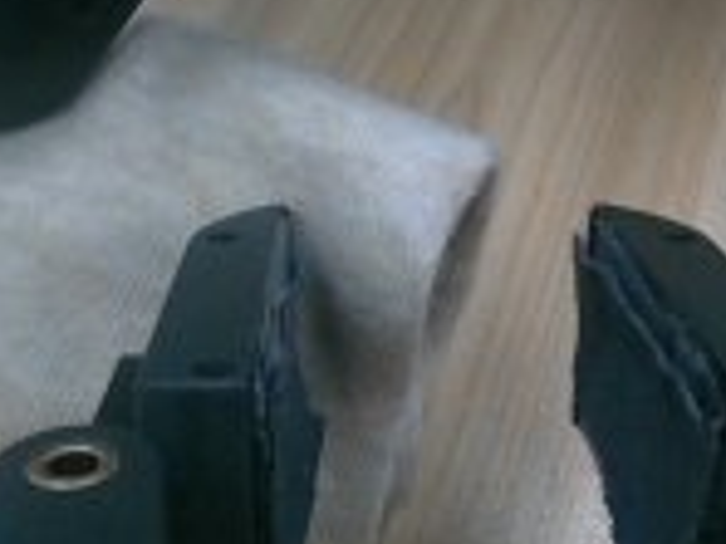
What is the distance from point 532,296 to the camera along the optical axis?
0.489 ft

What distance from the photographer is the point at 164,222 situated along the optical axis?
0.363 feet

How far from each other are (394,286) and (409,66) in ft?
0.274

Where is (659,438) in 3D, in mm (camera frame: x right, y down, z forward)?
(23, 13, 83)

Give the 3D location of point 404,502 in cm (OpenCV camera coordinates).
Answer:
(0.5, 2.8, 12.9)

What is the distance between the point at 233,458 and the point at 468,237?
4.4 centimetres

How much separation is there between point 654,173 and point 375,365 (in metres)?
0.080

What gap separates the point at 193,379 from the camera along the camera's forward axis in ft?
0.240

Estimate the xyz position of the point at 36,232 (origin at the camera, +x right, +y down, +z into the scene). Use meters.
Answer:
(-0.034, -0.004, 0.110)

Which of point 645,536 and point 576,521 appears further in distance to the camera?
point 576,521

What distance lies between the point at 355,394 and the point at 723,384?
0.127 feet

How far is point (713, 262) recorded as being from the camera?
0.092 metres

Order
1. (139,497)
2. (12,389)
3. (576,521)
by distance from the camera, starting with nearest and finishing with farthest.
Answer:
1. (139,497)
2. (12,389)
3. (576,521)

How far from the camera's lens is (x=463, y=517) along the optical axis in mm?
129

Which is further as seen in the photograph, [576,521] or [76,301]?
[576,521]

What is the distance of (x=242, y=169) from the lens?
0.361ft

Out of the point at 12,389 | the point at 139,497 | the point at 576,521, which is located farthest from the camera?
the point at 576,521

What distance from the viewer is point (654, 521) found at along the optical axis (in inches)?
3.31

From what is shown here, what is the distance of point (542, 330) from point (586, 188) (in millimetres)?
27

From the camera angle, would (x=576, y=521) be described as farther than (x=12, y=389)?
Yes

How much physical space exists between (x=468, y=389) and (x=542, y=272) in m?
0.023

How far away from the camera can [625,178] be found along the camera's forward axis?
0.163 m

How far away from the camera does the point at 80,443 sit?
7.3 centimetres
